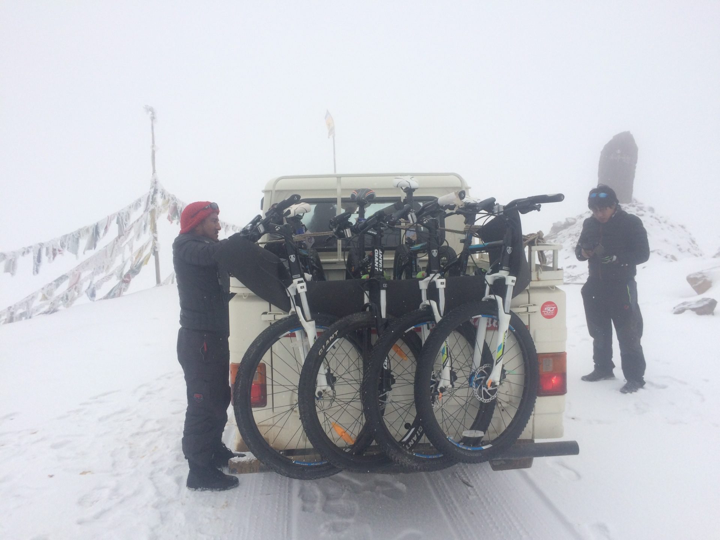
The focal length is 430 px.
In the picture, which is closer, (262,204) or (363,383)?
(363,383)

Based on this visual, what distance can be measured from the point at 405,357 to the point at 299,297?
724 mm

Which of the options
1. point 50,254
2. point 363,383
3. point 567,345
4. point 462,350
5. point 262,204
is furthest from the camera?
point 50,254

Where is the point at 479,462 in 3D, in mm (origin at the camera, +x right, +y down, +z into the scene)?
(668, 1079, 2410)

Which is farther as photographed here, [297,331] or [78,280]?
[78,280]

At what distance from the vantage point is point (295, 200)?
2.52m

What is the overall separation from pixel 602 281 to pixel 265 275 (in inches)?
154

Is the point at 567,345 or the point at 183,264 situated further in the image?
the point at 567,345

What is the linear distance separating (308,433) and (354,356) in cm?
54

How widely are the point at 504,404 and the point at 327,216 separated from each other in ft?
8.99

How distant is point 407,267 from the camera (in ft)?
10.3

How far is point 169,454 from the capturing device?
3.54 metres

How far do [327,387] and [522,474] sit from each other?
69.1 inches

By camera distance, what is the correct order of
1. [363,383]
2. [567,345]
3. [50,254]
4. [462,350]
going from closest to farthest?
[363,383] → [462,350] → [567,345] → [50,254]

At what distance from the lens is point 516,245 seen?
8.14 feet

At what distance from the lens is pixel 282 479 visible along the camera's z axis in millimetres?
3186

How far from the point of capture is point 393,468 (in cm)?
237

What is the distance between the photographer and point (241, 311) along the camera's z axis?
8.53 ft

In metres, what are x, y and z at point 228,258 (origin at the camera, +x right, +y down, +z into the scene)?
(-0.75, -0.06, 2.46)

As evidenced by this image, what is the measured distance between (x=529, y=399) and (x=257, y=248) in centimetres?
182

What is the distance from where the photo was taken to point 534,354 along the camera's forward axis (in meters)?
2.53

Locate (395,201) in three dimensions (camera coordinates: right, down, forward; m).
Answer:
(0.39, -0.77, 4.84)

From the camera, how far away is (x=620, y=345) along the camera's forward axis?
15.1ft
